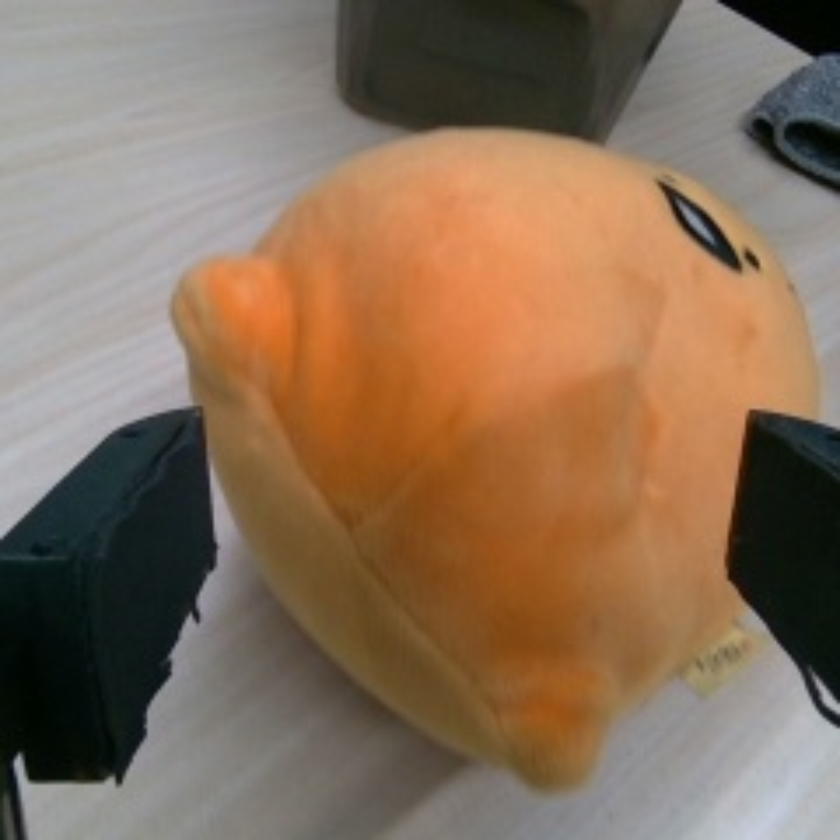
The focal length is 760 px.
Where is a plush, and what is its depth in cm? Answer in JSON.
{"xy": [495, 337], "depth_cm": 12.1}
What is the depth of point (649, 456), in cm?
13.2
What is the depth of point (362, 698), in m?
0.183
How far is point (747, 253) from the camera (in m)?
0.162
